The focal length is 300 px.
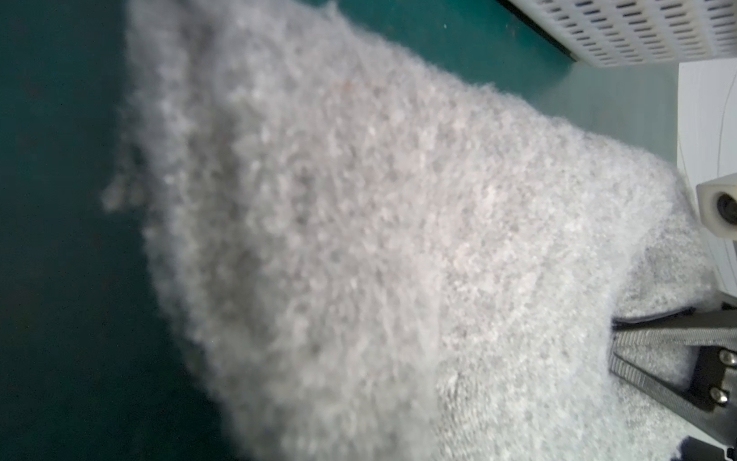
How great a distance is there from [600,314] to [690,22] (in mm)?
146

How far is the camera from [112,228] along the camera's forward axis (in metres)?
0.066

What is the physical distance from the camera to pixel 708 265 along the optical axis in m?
0.175

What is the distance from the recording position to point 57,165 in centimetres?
6.1

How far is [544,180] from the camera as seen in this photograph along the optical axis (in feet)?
0.390

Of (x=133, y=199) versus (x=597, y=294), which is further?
(x=597, y=294)

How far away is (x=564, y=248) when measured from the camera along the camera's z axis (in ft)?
0.404

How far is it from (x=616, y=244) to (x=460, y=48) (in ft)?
0.404

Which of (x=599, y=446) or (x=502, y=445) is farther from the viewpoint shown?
(x=599, y=446)

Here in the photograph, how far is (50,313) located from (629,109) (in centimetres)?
41.4

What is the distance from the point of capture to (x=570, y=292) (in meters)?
0.128

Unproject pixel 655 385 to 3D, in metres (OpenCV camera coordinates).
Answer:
(0.153, 0.078, 0.157)

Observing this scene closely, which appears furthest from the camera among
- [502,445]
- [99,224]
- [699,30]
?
[699,30]

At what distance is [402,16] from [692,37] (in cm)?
17.5

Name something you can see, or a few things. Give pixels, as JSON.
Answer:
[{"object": "scarf", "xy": [362, 253]}]

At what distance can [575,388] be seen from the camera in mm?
134

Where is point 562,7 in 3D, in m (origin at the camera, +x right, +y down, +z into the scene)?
(0.099, -0.107, 0.155)

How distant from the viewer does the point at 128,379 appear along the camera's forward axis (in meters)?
0.069
